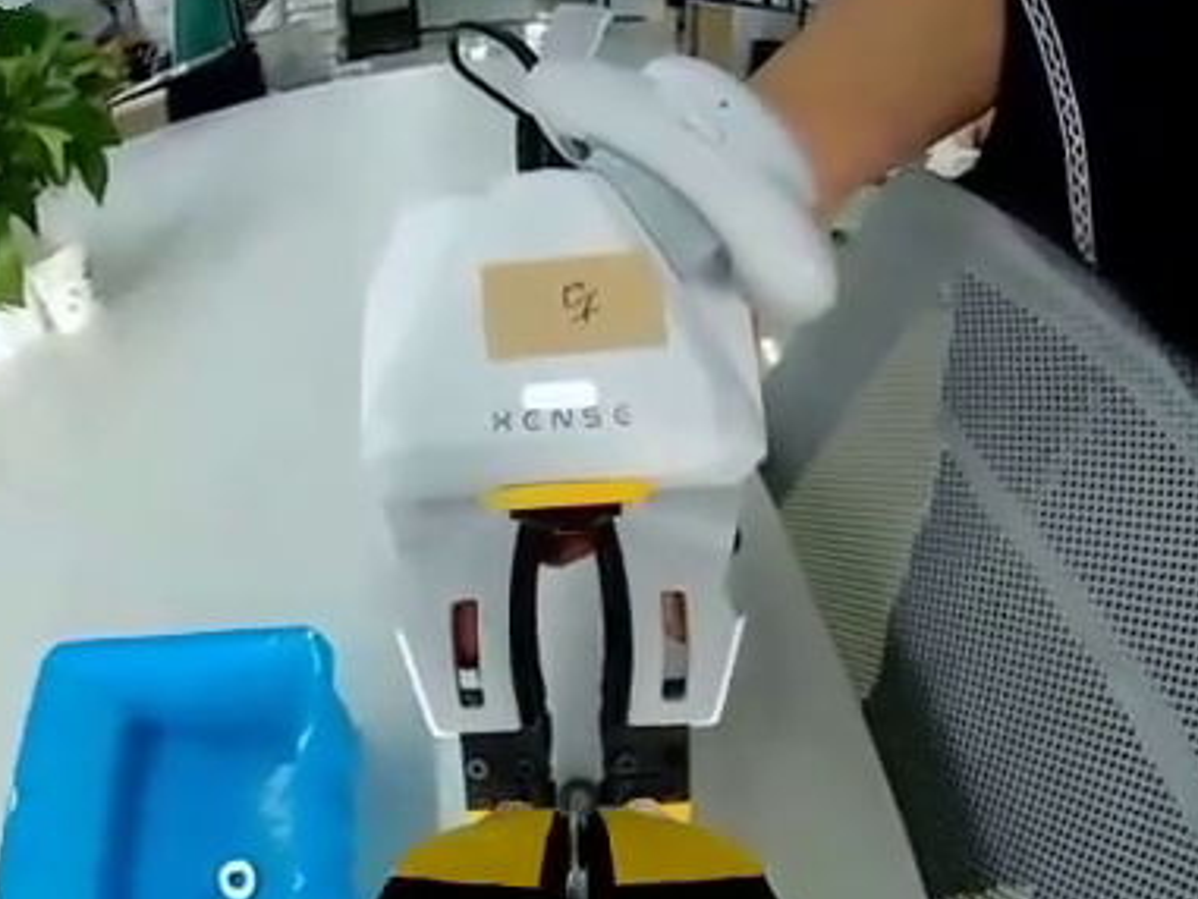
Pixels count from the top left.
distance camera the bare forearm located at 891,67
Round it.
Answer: roughly 18 cm
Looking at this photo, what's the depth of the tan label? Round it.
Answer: roughly 9 cm
